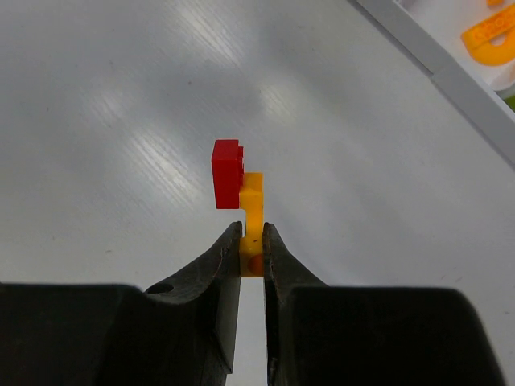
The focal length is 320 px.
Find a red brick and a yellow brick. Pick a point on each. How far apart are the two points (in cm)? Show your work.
Red brick: at (228, 173), depth ≈ 12.3 cm
Yellow brick: at (253, 211), depth ≈ 13.0 cm
Offset in the image plane ≈ 1.8 cm
Depth offset = 13.0 - 12.3 = 0.7 cm
Total distance = √(offset in the image plane² + depth offset²) = √(1.8² + 0.7²) = 1.9 cm
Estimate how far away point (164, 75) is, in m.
0.289
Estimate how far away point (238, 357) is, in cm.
30.3
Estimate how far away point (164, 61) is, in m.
0.288
